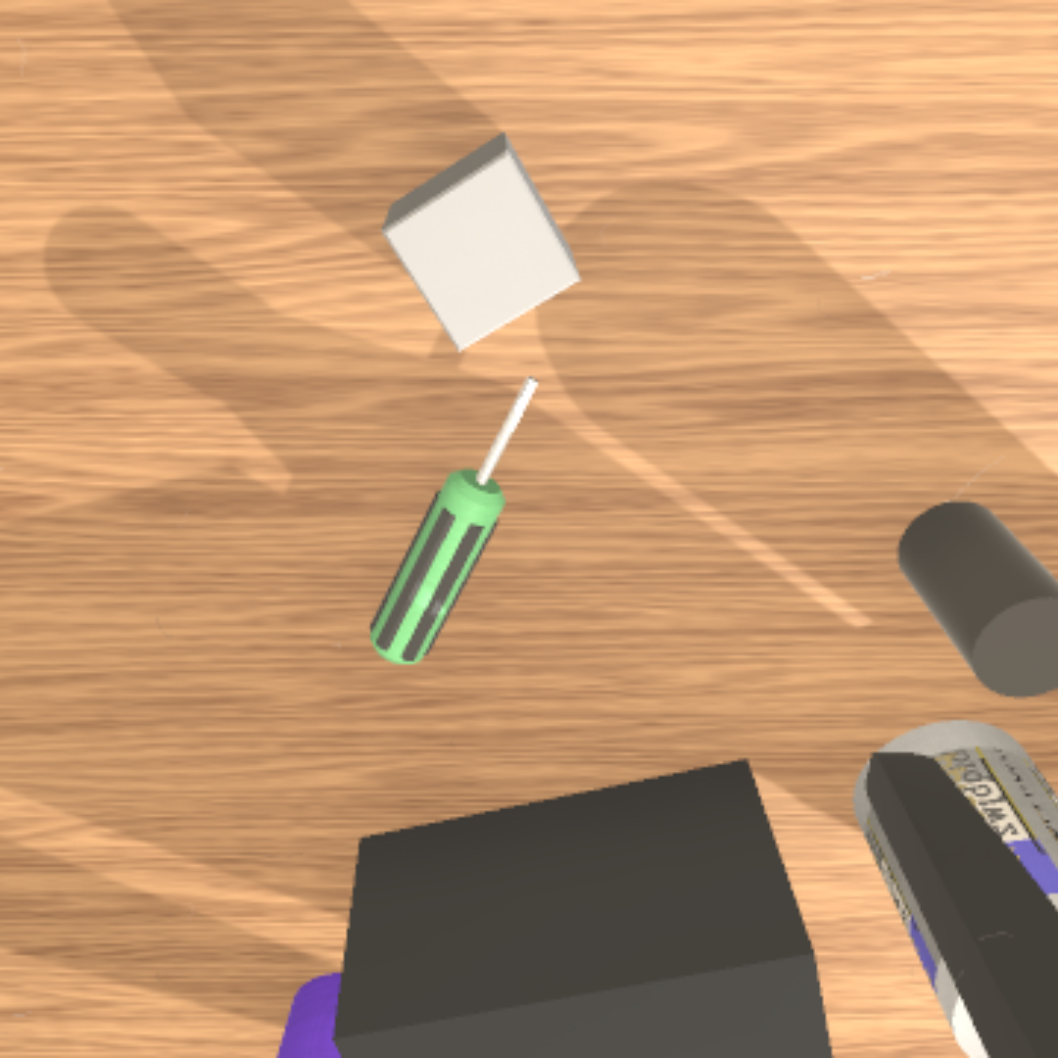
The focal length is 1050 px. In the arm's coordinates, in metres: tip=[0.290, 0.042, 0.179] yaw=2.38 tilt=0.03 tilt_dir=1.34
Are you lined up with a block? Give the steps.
Block: at (583, 933)
Spot straight below the gripper: (443, 300)
Offset right in the picture: about 0.043 m
Offset up in the picture: about -0.199 m
Picture right, in the arm's axes = (cos(yaw), sin(yaw)) = (cos(2.38), sin(2.38)) = (-0.724, 0.690)
Picture up, in the arm's axes = (-sin(yaw), cos(yaw)) = (-0.690, -0.724)
Move = offset right * picture right + offset up * picture up = 0.043 * (-0.724, 0.690) + (-0.199) * (-0.690, -0.724) = (0.106, 0.174) m
Goal = tip + move = (0.290, 0.042) + (0.106, 0.174) = (0.396, 0.216) m
Distance to move = sqrt(0.106^2 + 0.174^2) = 0.204 m
Lined up (within 0.02 m)? 0.204 >= 0.02, so no
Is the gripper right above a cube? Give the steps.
Cube: at (480, 242)
Spot straight below the gripper: (443, 300)
Offset right in the picture: about 0.010 m
Offset up in the picture: about 0.015 m
Picture right, in the arm's axes = (cos(yaw), sin(yaw)) = (cos(2.38), sin(2.38)) = (-0.724, 0.690)
Picture up, in the arm's axes = (-sin(yaw), cos(yaw)) = (-0.690, -0.724)
Move = offset right * picture right + offset up * picture up = 0.010 * (-0.724, 0.690) + 0.015 * (-0.690, -0.724) = (-0.018, -0.004) m
Goal = tip + move = (0.290, 0.042) + (-0.018, -0.004) = (0.272, 0.038) m
Distance to move = sqrt((-0.018)^2 + (-0.004)^2) = 0.018 m
Lined up (within 0.02 m)? 0.018 < 0.02, so yes
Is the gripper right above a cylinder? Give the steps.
Cylinder: at (994, 601)
Spot straight below the gripper: (443, 300)
Offset right in the picture: about 0.152 m
Offset up in the picture: about -0.080 m
Picture right, in the arm's axes = (cos(yaw), sin(yaw)) = (cos(2.38), sin(2.38)) = (-0.724, 0.690)
Picture up, in the arm's axes = (-sin(yaw), cos(yaw)) = (-0.690, -0.724)
Move = offset right * picture right + offset up * picture up = 0.152 * (-0.724, 0.690) + (-0.080) * (-0.690, -0.724) = (-0.055, 0.163) m
Goal = tip + move = (0.290, 0.042) + (-0.055, 0.163) = (0.235, 0.205) m
Distance to move = sqrt((-0.055)^2 + 0.163^2) = 0.172 m
Lined up (within 0.02 m)? 0.172 >= 0.02, so no
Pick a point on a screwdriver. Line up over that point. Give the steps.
Screwdriver: at (442, 553)
Spot straight below the gripper: (443, 300)
Offset right in the picture: about -0.001 m
Offset up in the picture: about -0.084 m
Picture right, in the arm's axes = (cos(yaw), sin(yaw)) = (cos(2.38), sin(2.38)) = (-0.724, 0.690)
Picture up, in the arm's axes = (-sin(yaw), cos(yaw)) = (-0.690, -0.724)
Move = offset right * picture right + offset up * picture up = -0.001 * (-0.724, 0.690) + (-0.084) * (-0.690, -0.724) = (0.059, 0.060) m
Goal = tip + move = (0.290, 0.042) + (0.059, 0.060) = (0.349, 0.102) m
Distance to move = sqrt(0.059^2 + 0.060^2) = 0.084 m
Lined up already (within 0.02 m)? 0.084 >= 0.02, so no
